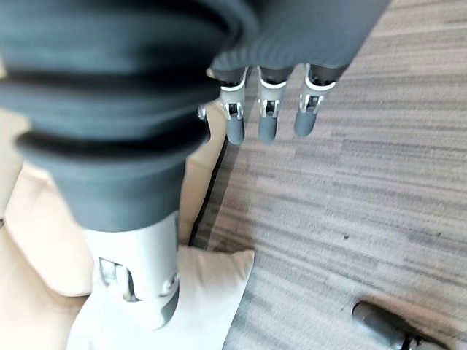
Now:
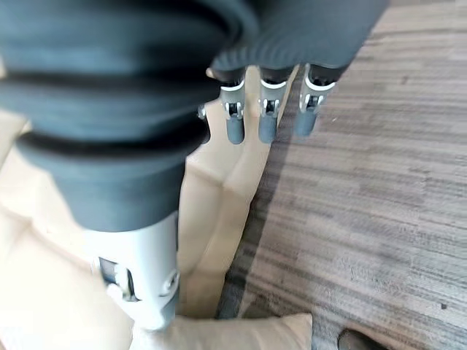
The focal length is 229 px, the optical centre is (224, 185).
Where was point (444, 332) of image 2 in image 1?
[345, 256]
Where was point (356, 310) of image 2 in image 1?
[285, 245]
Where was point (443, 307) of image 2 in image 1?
[346, 237]
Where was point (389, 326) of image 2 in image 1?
[307, 254]
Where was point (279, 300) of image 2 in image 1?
[233, 243]
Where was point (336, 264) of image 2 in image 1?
[274, 212]
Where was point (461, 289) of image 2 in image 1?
[360, 223]
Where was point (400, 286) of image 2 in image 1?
[317, 225]
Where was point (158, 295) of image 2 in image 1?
on the gripper
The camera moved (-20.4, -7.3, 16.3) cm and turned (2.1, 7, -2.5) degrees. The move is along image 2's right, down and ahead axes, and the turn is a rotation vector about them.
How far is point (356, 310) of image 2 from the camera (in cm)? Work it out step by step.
Match in image 1: (285, 245)
Lens distortion: small
With the camera's turn undone = (285, 245) rotated by (-2.1, -7, 2.5) degrees = (254, 254)
Parallax in x = 254 - 356 = -102 px
Pixels from centre = 254 - 224 = 30 px
Depth = (focal length * move right - pixels from centre * move ahead) / parallax = (229 * (-20.4) - 30 * 16.3) / (-102) = (-4671.6 - 489) / (-102) = -5160.6 / (-102) = 50.6 cm
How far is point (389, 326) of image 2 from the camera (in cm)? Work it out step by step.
Match in image 1: (307, 254)
Lens distortion: small
With the camera's turn undone = (307, 254) rotated by (-2.1, -7, 2.5) degrees = (274, 264)
Parallax in x = 274 - 389 = -115 px
Pixels from centre = 274 - 224 = 50 px
Depth = (focal length * move right - pixels from centre * move ahead) / parallax = (229 * (-20.4) - 50 * 16.3) / (-115) = (-4671.6 - 815) / (-115) = -5486.6 / (-115) = 47.7 cm
